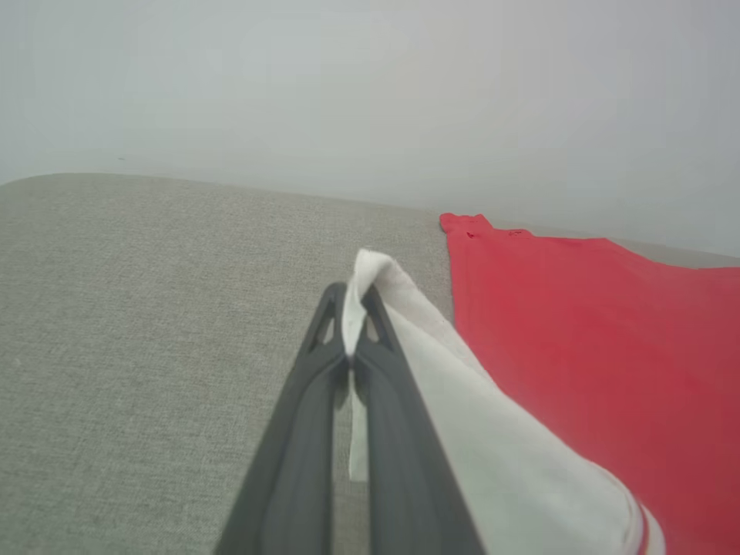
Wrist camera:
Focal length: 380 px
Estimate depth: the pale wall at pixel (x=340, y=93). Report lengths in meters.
Around 0.506 m.
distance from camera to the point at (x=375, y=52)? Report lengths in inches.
Around 18.7 in.
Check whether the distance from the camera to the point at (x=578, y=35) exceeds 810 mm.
no
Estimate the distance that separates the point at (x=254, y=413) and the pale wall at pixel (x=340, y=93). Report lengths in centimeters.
roughly 44.7 cm
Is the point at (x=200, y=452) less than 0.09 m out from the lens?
no
